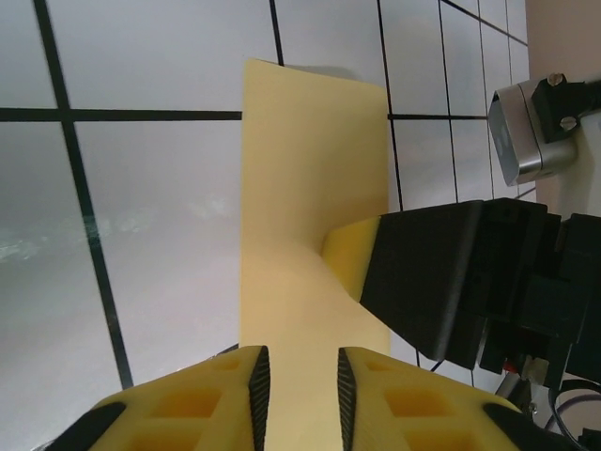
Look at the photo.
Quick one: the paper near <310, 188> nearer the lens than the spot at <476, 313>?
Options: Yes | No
No
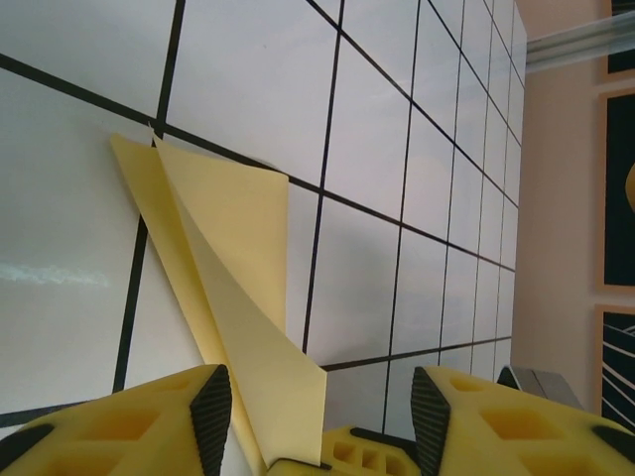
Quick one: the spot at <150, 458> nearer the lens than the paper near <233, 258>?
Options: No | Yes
Yes
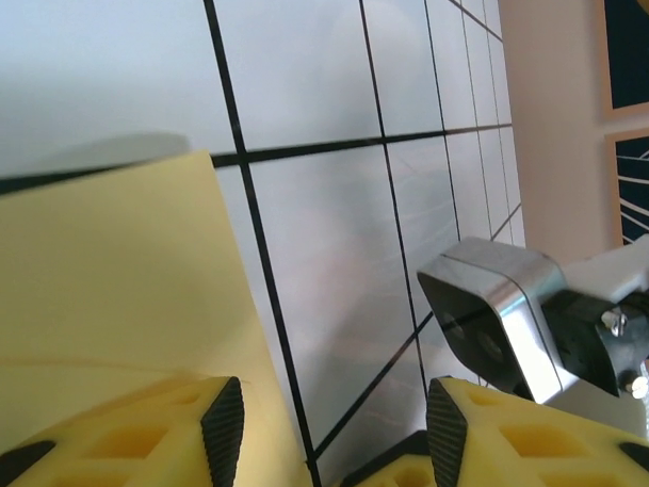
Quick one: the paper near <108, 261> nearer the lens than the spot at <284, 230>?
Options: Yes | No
Yes
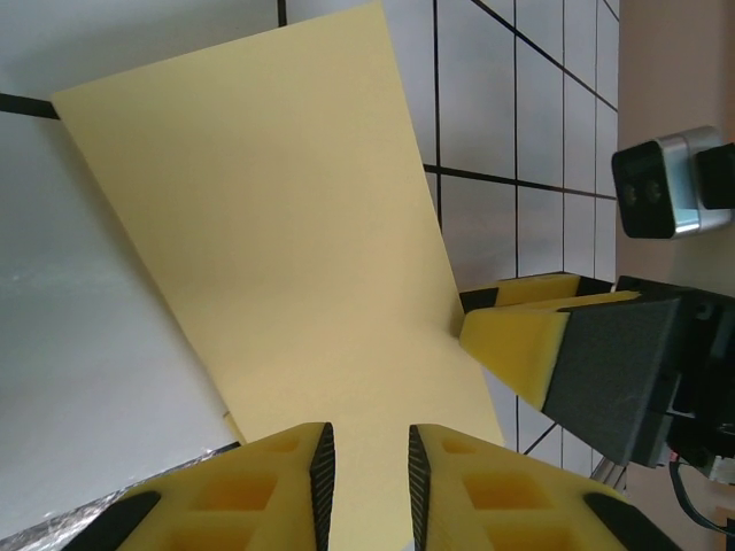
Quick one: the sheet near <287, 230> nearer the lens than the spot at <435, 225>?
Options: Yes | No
Yes
